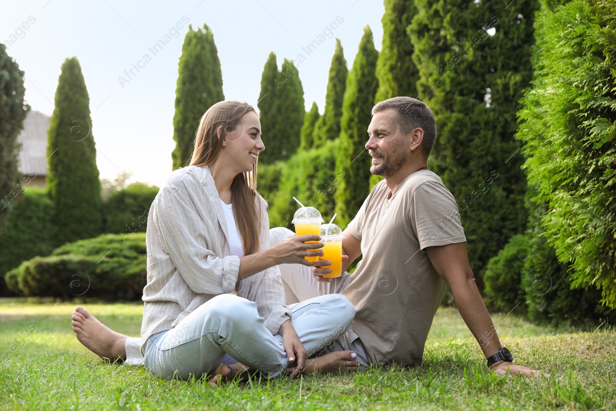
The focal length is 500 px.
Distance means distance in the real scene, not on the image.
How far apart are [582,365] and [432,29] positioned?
5210 mm

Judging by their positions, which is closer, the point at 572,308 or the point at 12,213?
the point at 572,308

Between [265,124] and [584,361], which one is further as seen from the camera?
[265,124]

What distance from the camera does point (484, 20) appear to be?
6391 mm

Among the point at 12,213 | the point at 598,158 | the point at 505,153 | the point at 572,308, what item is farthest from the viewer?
the point at 12,213

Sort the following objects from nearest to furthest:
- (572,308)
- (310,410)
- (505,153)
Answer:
(310,410)
(572,308)
(505,153)

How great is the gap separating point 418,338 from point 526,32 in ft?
16.9

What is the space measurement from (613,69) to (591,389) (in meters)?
2.24

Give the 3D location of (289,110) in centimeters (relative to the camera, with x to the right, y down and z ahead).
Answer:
(-52, -262, 1379)

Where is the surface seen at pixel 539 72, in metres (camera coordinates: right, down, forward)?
(2.02, -1.16, 4.35)

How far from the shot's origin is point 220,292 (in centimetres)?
247

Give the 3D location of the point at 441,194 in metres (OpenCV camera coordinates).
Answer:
(0.66, -0.06, 2.46)

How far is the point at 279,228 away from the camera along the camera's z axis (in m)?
3.29

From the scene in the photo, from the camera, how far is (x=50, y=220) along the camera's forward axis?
41.4 ft

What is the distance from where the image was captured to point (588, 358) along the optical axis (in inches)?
114

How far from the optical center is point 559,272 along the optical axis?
4703 mm

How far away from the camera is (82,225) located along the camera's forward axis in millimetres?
12891

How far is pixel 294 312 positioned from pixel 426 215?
2.87 feet

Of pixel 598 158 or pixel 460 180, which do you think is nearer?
pixel 598 158

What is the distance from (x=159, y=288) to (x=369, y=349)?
1139 millimetres

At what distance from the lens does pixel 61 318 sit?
24.6 feet

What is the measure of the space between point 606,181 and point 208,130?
2.67m

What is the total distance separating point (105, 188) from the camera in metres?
30.8
